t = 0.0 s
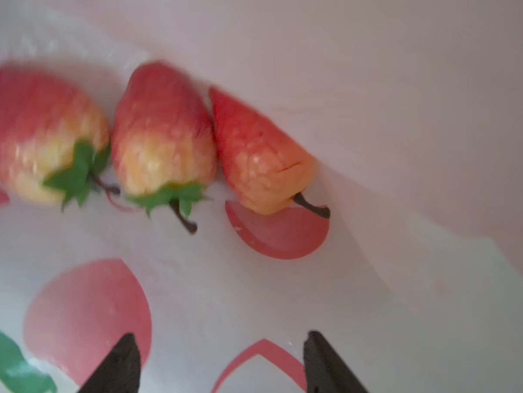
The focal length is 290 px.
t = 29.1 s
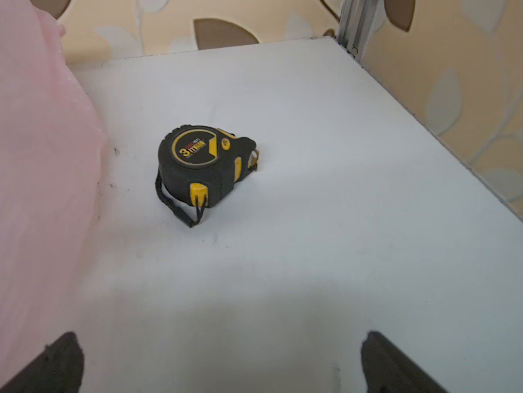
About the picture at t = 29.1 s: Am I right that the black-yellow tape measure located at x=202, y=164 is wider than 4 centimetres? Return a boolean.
True
